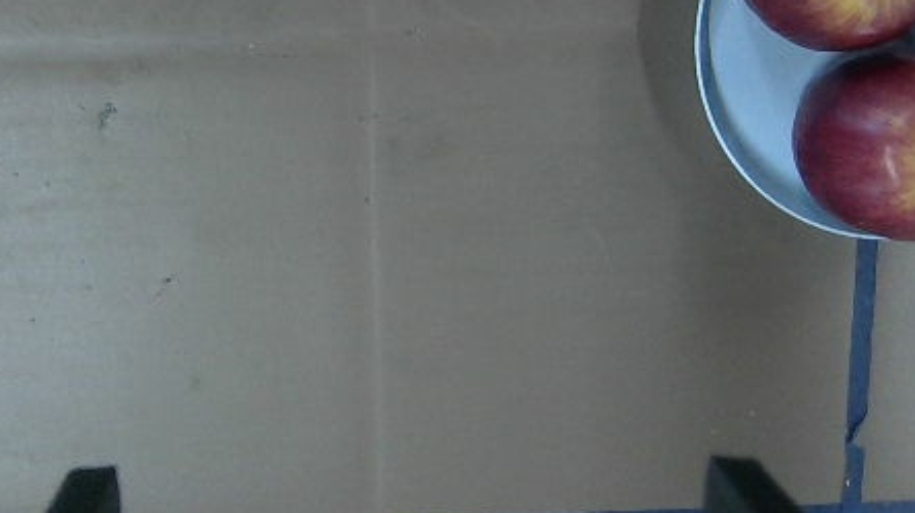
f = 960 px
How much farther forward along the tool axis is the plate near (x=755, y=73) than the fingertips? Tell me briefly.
Around 26.8 cm to go.
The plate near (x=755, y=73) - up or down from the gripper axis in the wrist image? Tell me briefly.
The gripper should go up.
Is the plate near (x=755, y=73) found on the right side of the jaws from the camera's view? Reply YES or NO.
YES
